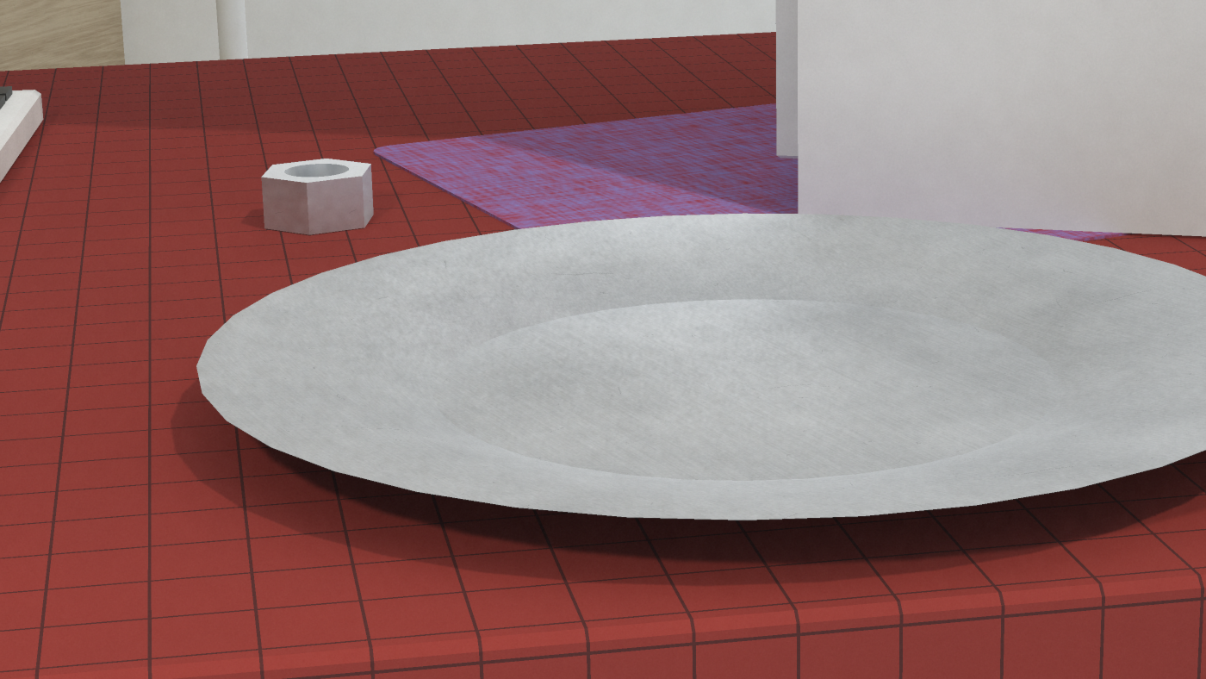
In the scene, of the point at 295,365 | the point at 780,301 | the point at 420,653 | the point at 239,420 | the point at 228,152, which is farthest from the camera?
the point at 228,152

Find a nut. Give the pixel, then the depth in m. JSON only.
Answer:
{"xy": [317, 196], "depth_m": 0.794}

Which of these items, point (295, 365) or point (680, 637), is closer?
point (680, 637)

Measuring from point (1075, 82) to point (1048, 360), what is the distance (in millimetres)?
162

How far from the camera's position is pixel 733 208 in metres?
0.81

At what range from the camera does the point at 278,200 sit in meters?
0.80

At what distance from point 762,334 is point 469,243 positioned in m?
0.10

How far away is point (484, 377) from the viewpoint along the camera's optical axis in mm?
625

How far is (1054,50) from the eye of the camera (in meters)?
0.76

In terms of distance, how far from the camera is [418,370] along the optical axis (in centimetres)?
62.6

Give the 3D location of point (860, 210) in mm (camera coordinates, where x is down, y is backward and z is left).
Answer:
(-40, -793, -80)

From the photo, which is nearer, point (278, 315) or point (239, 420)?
point (239, 420)

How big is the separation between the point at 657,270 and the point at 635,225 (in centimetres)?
3.3

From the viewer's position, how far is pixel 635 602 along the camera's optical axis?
1.616 ft

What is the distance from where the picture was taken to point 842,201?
794mm

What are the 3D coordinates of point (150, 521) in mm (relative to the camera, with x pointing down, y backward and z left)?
(39, -544, 97)

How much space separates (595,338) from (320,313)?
0.07 metres

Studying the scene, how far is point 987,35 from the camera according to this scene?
0.77m
